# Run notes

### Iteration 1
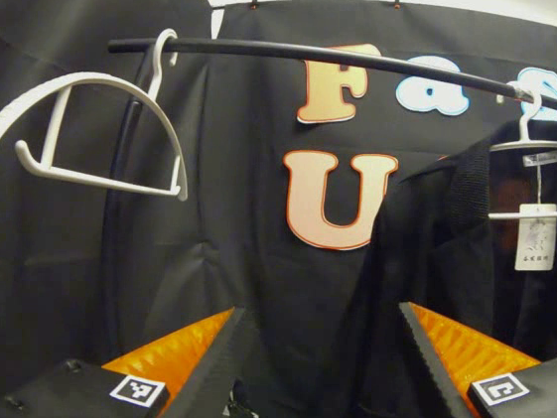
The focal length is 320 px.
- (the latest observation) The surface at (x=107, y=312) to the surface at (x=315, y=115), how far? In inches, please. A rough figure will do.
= 33
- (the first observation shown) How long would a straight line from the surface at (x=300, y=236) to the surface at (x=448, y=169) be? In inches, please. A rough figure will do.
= 26

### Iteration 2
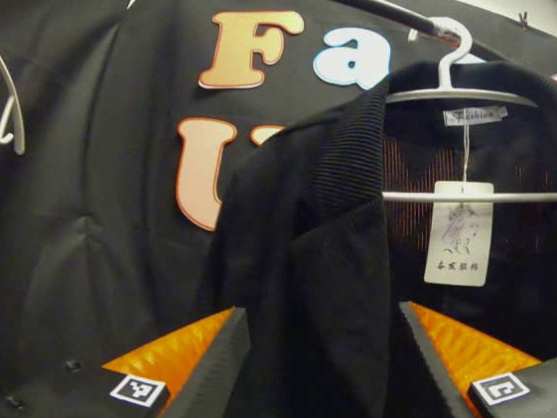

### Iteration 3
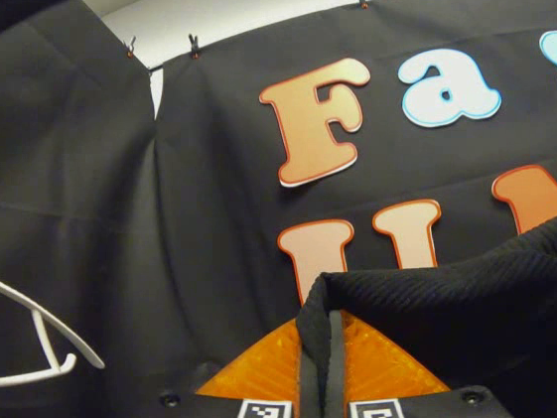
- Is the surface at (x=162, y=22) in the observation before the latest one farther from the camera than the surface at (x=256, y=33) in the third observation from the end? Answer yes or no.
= No
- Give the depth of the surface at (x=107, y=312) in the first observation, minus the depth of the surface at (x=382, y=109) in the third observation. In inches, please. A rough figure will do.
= -14
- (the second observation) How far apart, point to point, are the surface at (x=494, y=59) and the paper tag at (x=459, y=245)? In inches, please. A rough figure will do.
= 10
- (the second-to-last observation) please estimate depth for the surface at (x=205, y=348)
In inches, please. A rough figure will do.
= 5
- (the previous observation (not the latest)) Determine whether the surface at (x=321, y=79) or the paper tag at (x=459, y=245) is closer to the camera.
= paper tag at (x=459, y=245)
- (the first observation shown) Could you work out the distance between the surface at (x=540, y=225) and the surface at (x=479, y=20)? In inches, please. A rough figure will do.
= 39
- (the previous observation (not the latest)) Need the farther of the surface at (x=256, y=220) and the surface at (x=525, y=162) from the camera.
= surface at (x=256, y=220)
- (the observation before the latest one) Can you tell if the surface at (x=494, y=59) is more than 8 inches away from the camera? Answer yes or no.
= Yes
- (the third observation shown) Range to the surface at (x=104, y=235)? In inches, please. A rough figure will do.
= 24
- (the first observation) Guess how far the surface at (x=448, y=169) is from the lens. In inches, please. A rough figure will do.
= 14
